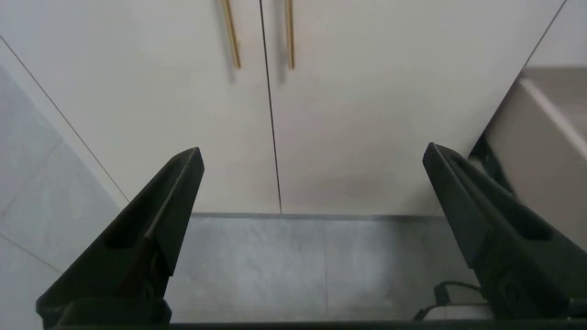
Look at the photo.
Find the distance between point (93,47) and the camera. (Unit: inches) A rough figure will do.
18 inches
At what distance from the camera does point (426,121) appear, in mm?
572 millimeters
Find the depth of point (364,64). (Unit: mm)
478 millimeters
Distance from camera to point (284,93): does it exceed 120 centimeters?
No
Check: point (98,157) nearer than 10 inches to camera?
No
